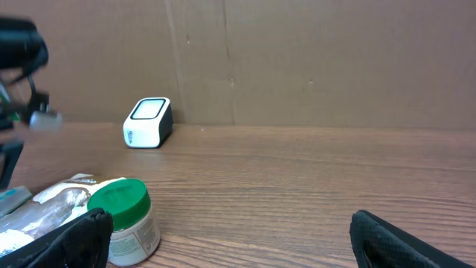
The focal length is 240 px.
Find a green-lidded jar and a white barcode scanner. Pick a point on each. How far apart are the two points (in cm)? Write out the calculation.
Green-lidded jar: at (123, 198), depth ≈ 27.5 cm
White barcode scanner: at (149, 121), depth ≈ 55.1 cm
Offset in the image plane ≈ 12.1 cm
Depth offset = 55.1 - 27.5 = 27.6 cm
Distance = sqrt(offset in the image plane^2 + depth offset^2) = sqrt(12.1^2 + 27.6^2) = 30.1 cm
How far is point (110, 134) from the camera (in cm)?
66.8
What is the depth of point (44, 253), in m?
0.063
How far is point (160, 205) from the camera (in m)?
0.386
